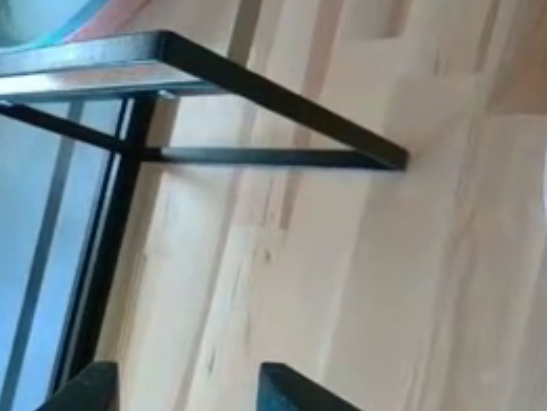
The range from the camera to point column 434, row 250 is 35 centimeters.
The depth of point column 365, row 1 exceeds that of point column 13, row 32 by 8 centimeters.
Point column 359, row 206 lies at roughly 38 centimeters from the camera.
Point column 210, row 294 sits 43 centimeters from the camera.
From the lens, point column 59, row 15 is about 33 centimeters away.
Measured point to point, point column 365, row 1 and point column 210, row 294 are 19 centimeters apart.
The 3D distance between point column 212, row 273 and point column 59, row 15 comes to 18 centimeters.
From where the picture was taken, point column 212, row 273 is about 43 centimeters away.
